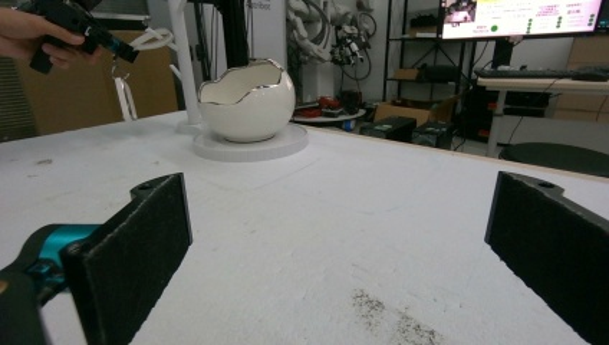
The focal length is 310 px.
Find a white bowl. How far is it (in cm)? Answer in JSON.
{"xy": [246, 101], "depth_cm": 38.1}
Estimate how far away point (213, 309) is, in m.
0.172
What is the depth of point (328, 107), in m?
3.233
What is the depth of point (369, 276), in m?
0.193
